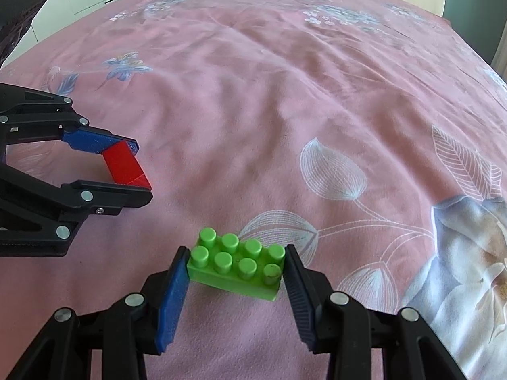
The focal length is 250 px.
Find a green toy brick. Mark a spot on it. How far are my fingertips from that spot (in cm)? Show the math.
Where the fingertips would meet: at (237, 261), depth ~ 12.9 cm
Green toy brick: at (226, 262), depth ~ 9.9 cm
Ahead = object depth - fingertip depth = 9.9 - 12.9 = -3.0 cm
Right of the fingertips ~ -0.5 cm
Down from the fingertips ~ -0.8 cm
Straight-line distance = sqrt(ahead**2 + right**2 + down**2) = sqrt((-3.0)**2 + (-0.5)**2 + (-0.8)**2) = 3.1 cm
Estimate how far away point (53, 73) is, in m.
0.321
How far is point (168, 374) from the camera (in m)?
0.098
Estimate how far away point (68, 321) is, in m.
0.056
